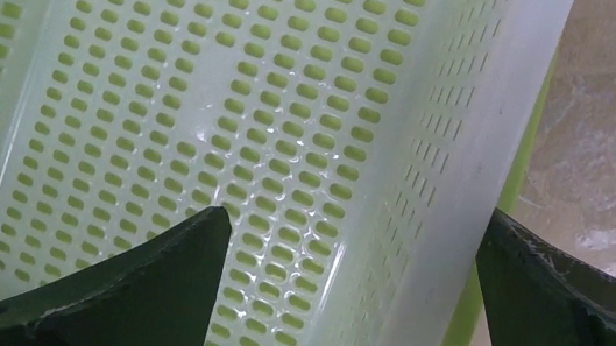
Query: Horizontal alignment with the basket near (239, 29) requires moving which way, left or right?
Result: left
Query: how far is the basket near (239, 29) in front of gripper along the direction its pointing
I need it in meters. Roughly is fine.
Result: about 0.12 m
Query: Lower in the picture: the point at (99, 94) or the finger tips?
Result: the finger tips
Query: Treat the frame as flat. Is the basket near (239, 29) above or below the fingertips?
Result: above
